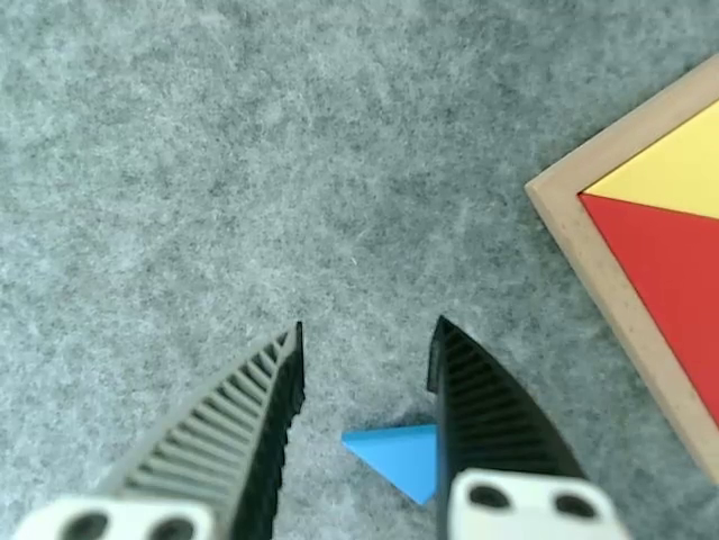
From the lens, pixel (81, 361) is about 16.5 cm away.
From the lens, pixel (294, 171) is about 15.8 cm away.
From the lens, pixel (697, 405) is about 16.4 cm away.
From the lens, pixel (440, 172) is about 15.9 cm away.
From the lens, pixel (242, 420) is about 9.4 cm away.
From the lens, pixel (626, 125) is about 15.1 cm away.
